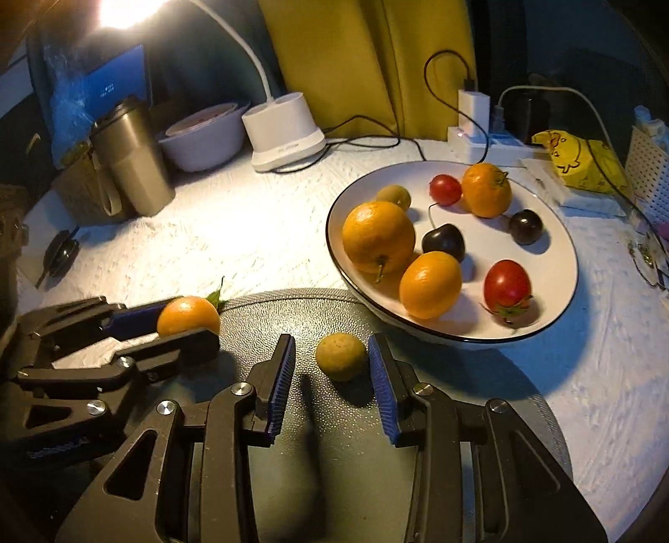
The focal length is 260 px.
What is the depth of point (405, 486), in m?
0.083
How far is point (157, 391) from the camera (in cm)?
13.0
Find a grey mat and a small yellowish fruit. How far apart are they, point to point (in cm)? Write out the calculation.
Grey mat: at (293, 309), depth: about 16.0 cm
Small yellowish fruit: at (342, 356), depth: about 11.2 cm
Offset across the image: about 3.2 cm
Depth offset = 16.0 - 11.2 = 4.8 cm
Total distance = sqrt(offset across the image^2 + depth offset^2) = sqrt(3.2^2 + 4.8^2) = 5.8 cm
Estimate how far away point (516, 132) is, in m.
0.233
